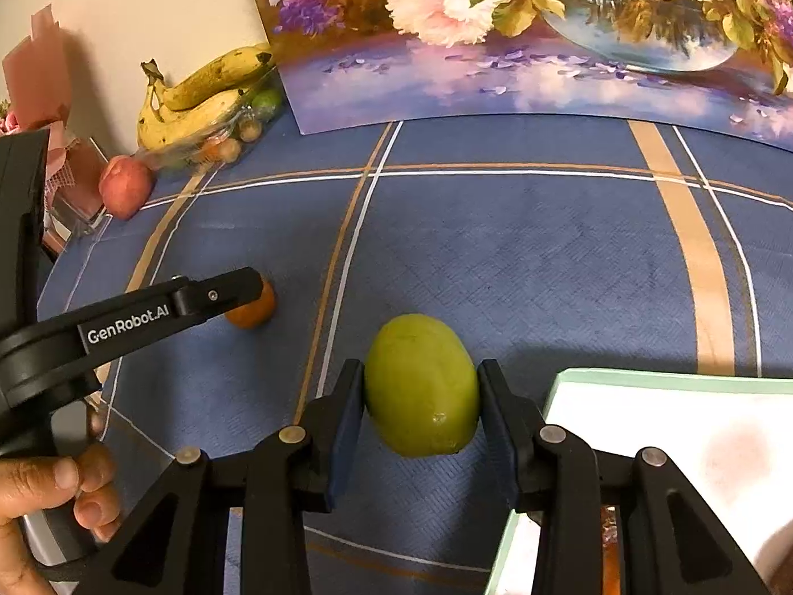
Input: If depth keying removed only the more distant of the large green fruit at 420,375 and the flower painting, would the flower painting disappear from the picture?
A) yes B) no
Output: A
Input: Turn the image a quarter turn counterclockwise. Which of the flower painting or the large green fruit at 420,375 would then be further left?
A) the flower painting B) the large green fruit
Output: A
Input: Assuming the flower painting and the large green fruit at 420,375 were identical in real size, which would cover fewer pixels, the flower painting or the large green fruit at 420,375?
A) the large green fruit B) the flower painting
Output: B
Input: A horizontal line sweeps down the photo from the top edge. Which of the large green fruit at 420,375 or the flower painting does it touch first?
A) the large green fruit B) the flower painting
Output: B
